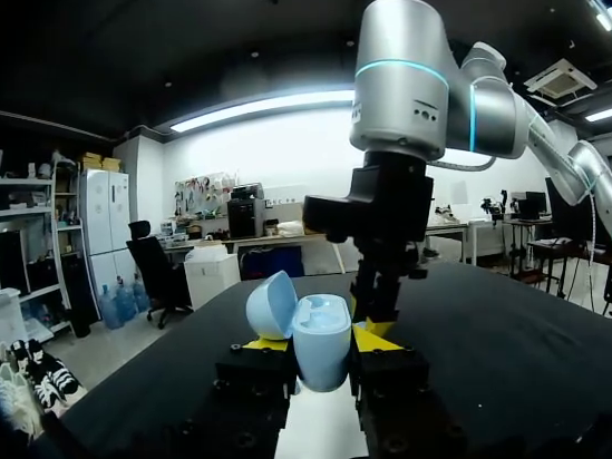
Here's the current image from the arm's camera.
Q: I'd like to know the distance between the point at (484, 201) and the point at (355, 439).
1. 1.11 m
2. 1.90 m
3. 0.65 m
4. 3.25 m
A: 4
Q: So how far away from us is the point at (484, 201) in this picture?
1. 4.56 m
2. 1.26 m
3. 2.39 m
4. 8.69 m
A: 3
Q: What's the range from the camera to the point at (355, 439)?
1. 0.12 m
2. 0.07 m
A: 1
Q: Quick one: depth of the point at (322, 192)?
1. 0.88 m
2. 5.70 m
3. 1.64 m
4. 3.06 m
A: 4
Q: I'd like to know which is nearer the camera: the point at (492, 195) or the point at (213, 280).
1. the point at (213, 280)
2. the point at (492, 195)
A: 1
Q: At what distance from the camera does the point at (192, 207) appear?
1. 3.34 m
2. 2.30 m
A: 1
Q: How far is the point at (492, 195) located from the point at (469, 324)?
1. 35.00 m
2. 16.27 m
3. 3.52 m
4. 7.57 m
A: 3
